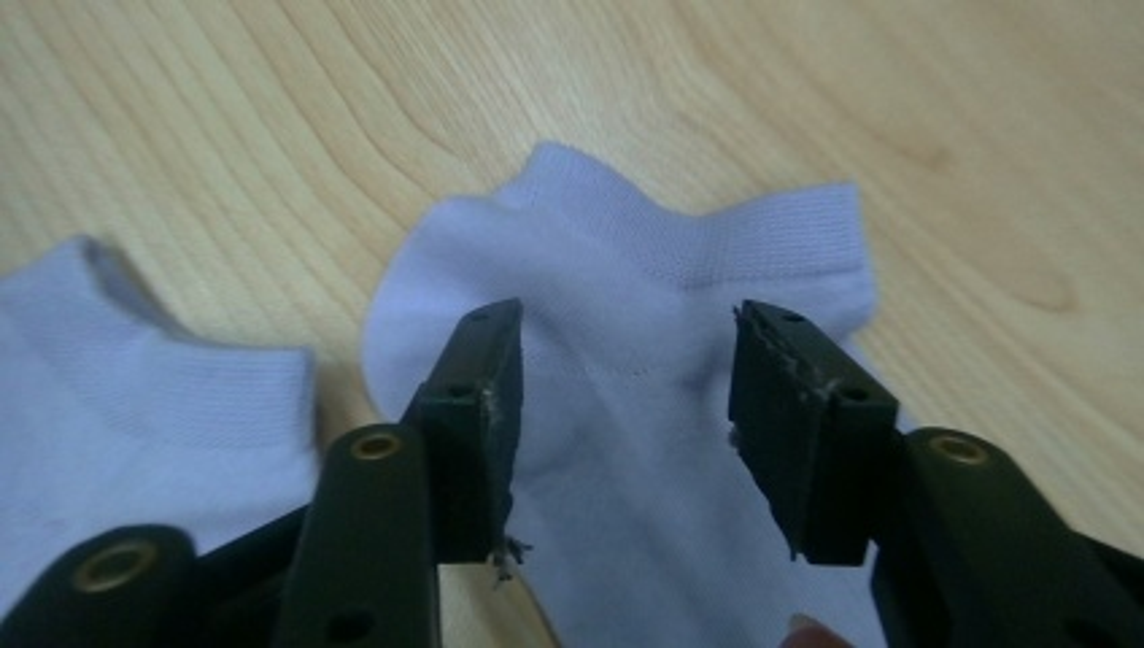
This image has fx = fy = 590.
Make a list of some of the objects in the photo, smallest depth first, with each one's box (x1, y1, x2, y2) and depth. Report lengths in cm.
- light purple sock: [0, 238, 316, 616]; 10.3 cm
- light purple sock: [364, 143, 885, 648]; 11.3 cm

